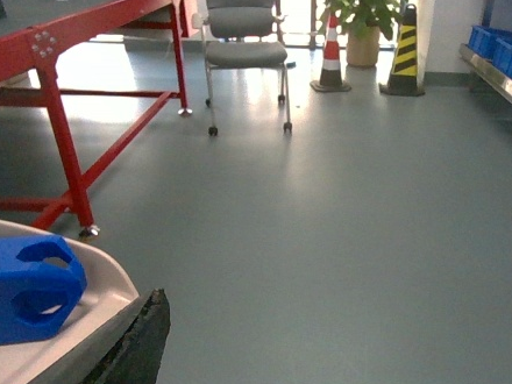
- lateral and vertical gripper move to the tray located at [5, 379]: left: 17.2cm and down: 13.0cm
